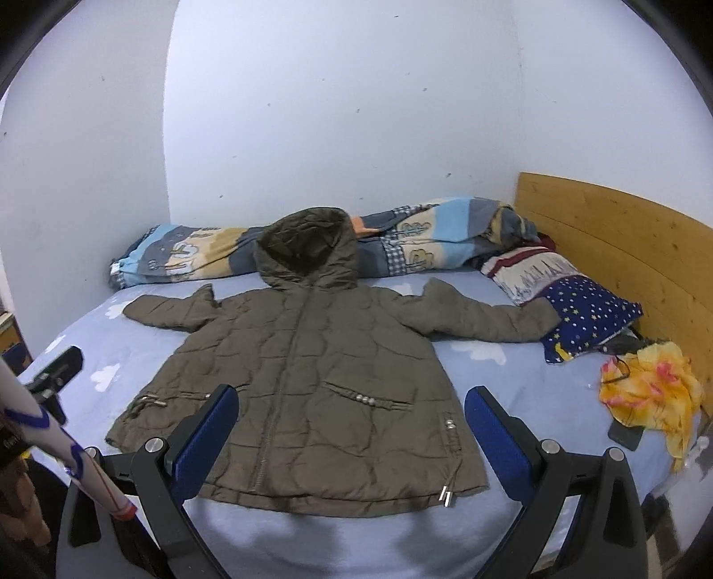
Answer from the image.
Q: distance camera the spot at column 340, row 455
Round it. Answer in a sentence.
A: Along the camera's viewing axis, the spot at column 340, row 455 is 30 centimeters out.
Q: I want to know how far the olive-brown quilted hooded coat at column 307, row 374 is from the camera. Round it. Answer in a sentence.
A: In camera coordinates, the olive-brown quilted hooded coat at column 307, row 374 has a depth of 43 centimeters.
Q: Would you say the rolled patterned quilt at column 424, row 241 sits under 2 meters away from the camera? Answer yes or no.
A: yes
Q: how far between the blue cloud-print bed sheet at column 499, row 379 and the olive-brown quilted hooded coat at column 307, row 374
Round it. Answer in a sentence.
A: Measured in 3D, the distance from the blue cloud-print bed sheet at column 499, row 379 to the olive-brown quilted hooded coat at column 307, row 374 is 35 centimeters.
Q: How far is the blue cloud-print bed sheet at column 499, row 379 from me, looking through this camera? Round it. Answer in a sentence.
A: The range from the camera to the blue cloud-print bed sheet at column 499, row 379 is 44 centimeters.
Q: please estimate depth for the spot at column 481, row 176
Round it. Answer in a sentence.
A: Measured from the camera, the spot at column 481, row 176 is 116 centimeters away.
